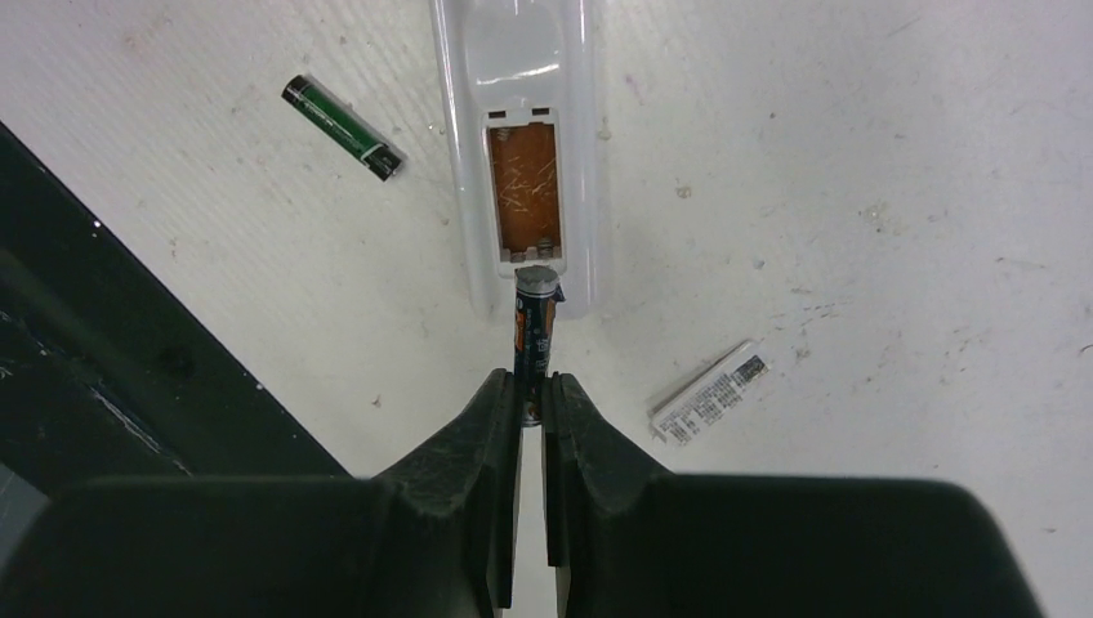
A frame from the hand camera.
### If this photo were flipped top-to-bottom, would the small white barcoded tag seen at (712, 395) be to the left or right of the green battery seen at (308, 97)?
right

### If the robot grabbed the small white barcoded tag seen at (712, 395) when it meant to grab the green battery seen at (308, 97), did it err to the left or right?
right

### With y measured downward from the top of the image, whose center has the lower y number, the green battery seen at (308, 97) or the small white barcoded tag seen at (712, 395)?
the green battery

